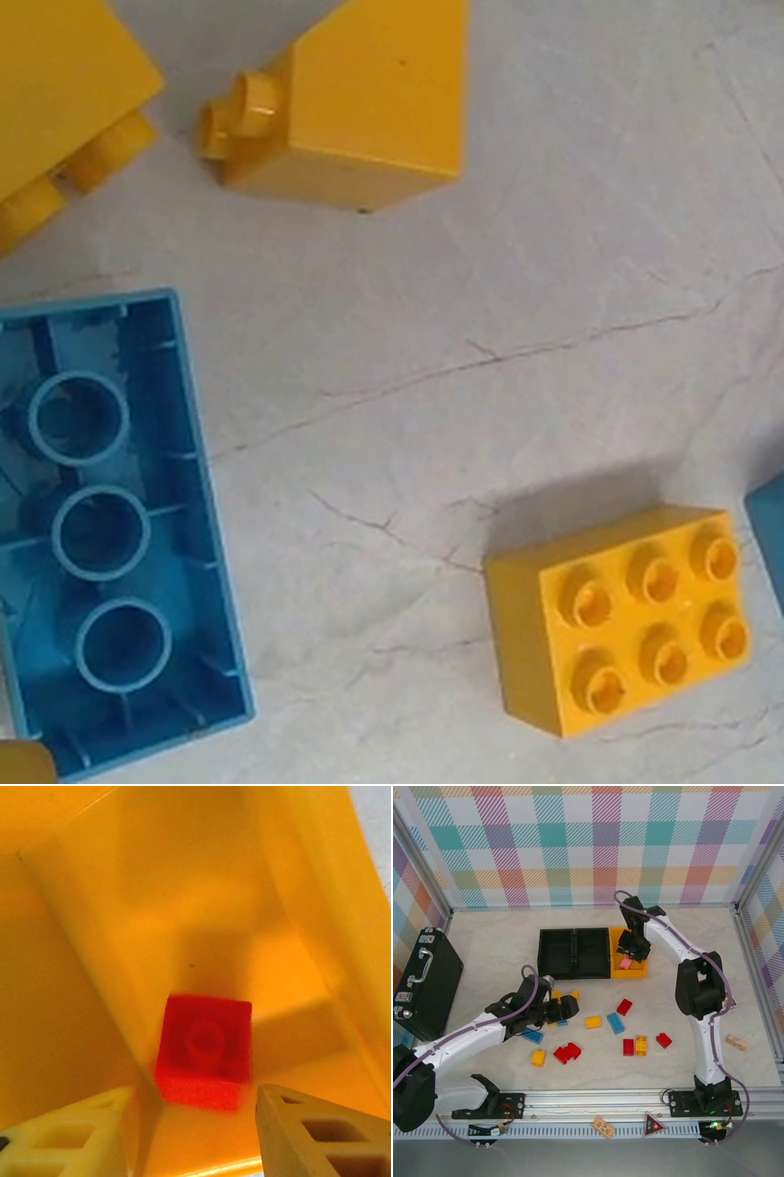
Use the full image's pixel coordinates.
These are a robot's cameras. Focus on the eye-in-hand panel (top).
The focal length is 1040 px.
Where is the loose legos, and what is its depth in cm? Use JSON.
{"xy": [618, 614], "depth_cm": 19.3}
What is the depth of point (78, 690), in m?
0.145
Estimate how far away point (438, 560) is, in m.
0.195
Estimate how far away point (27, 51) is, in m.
0.128
